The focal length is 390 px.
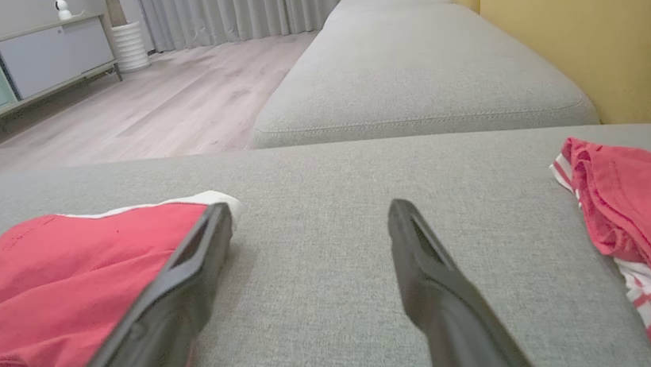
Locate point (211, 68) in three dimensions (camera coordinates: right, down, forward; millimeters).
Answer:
(-836, -841, 2817)

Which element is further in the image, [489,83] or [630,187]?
[489,83]

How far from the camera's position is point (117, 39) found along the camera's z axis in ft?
9.83

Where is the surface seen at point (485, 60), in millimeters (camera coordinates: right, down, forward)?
(285, -220, 711)

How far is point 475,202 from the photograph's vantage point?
0.31 metres

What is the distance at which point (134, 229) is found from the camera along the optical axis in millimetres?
239

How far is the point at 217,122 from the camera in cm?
175.6

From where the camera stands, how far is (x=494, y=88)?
0.61m

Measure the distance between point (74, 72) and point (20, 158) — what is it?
3.285 ft

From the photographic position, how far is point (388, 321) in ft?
0.73

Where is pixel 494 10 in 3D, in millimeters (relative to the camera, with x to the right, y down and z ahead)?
(521, -536, 1227)

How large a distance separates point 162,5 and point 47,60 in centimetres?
179.7

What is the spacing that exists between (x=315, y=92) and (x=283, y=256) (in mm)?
476

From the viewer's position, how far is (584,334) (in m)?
0.20

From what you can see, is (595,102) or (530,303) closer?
(530,303)

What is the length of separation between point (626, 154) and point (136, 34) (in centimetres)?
363.9

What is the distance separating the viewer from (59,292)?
20.6 centimetres

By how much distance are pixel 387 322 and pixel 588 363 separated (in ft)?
0.32

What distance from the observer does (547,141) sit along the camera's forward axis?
1.301ft

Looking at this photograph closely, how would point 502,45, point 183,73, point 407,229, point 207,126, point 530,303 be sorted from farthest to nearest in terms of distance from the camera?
point 183,73, point 207,126, point 502,45, point 530,303, point 407,229

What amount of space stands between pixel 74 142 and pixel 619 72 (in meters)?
2.06

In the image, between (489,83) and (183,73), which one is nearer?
(489,83)

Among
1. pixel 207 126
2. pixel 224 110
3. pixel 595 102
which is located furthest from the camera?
pixel 224 110
